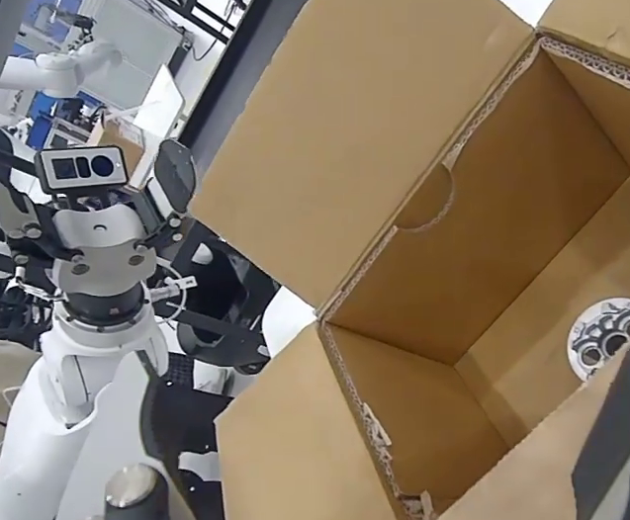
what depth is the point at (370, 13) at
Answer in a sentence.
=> The camera is 31.9 cm from the point at (370, 13).
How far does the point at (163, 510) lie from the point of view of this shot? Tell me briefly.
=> About 7.7 cm from the camera.
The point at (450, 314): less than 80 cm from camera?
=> yes
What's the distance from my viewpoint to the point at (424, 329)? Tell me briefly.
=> About 38.3 cm from the camera.
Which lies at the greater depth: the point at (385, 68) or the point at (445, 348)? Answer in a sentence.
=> The point at (445, 348), it's more distant.
